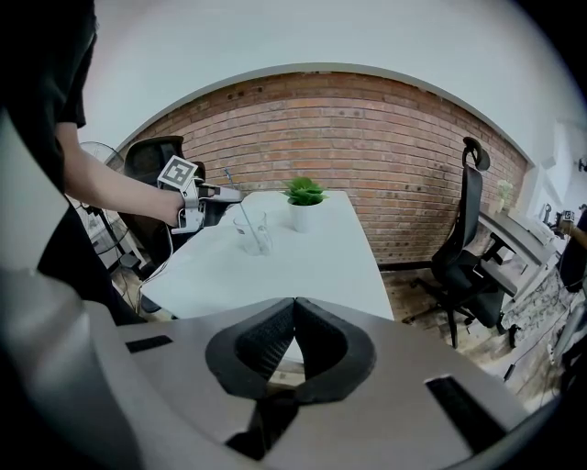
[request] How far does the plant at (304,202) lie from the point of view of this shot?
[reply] About 396 mm
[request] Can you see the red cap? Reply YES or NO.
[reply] NO
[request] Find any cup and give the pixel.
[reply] (251,229)
